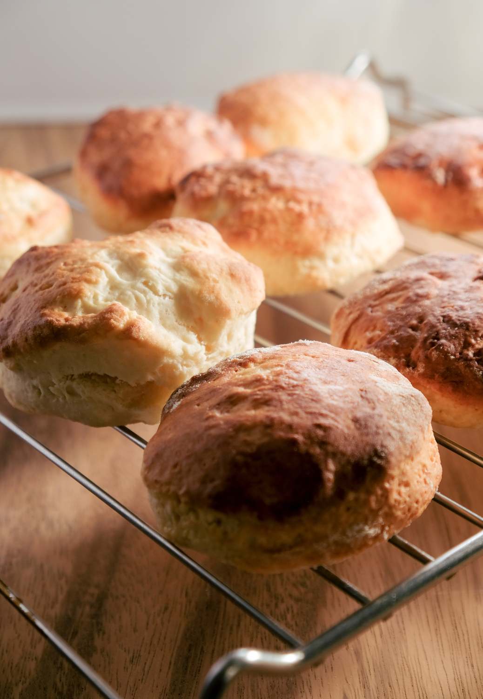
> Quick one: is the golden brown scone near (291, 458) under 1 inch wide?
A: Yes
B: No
B
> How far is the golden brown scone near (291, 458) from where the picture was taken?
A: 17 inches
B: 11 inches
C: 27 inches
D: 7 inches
B
